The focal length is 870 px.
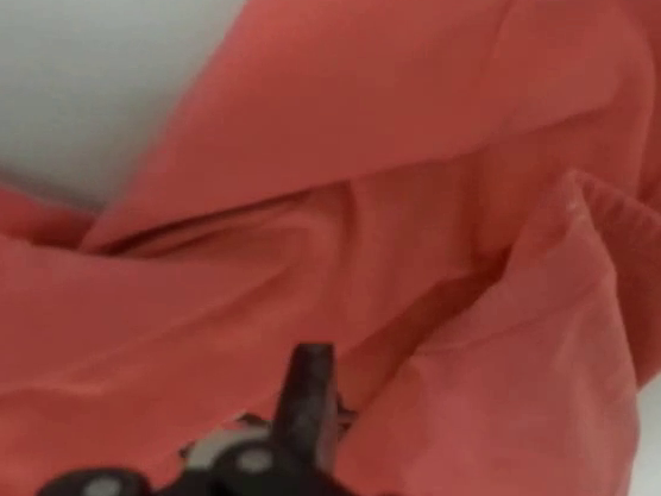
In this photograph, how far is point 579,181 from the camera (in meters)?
0.227

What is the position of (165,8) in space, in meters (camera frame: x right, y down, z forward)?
(-0.036, -0.052, 0.196)

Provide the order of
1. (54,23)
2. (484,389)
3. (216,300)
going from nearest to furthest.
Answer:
(54,23) → (216,300) → (484,389)

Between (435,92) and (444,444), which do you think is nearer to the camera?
(435,92)

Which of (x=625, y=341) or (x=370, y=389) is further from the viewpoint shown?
(x=370, y=389)

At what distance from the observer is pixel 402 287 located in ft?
0.777

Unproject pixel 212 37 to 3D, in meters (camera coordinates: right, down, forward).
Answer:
(-0.027, -0.048, 0.202)

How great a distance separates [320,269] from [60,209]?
65 millimetres

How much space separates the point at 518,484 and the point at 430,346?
0.167 ft

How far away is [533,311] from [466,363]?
0.025 metres

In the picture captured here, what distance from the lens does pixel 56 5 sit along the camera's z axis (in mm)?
192

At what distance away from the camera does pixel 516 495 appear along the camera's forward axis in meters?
0.261

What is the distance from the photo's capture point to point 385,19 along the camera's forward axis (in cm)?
19.2

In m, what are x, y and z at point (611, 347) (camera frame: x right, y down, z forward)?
(0.078, 0.028, 0.236)

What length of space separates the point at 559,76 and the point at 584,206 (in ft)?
0.129

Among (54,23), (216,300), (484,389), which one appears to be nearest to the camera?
(54,23)

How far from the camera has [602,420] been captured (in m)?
0.250

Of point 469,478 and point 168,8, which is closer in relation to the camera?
point 168,8

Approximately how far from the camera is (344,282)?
0.761 feet

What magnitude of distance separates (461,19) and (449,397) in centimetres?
11.0

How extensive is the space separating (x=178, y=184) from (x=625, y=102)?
0.113 meters

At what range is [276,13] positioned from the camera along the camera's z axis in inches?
7.43

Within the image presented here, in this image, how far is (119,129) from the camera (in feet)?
0.695
